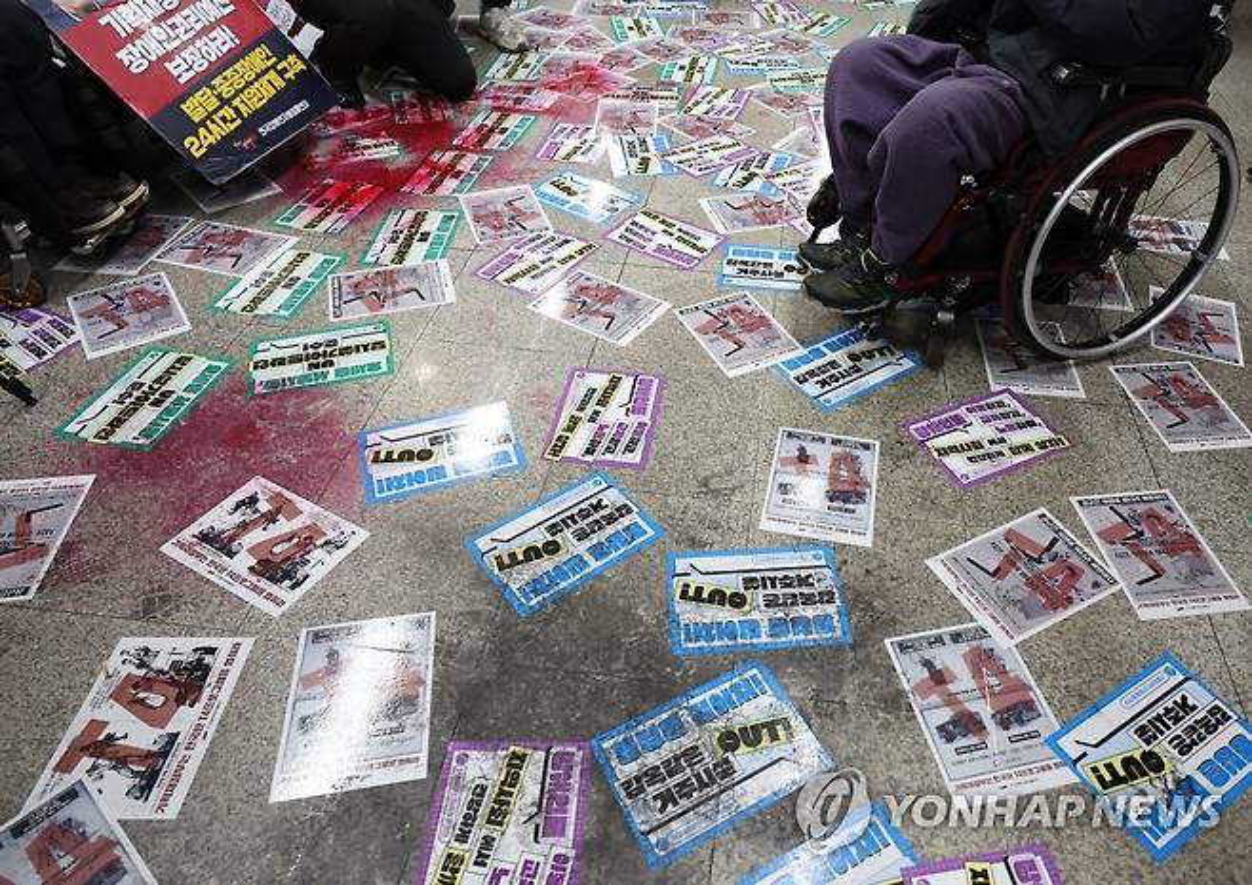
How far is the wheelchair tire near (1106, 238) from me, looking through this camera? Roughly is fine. It's 6 ft away.
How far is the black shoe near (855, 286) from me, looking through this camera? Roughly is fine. It's 6 ft away.
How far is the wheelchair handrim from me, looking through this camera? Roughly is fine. It's 6 ft away.
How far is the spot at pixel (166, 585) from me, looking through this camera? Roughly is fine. It's 5 ft away.
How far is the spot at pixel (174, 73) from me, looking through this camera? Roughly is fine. It's 8 ft away.
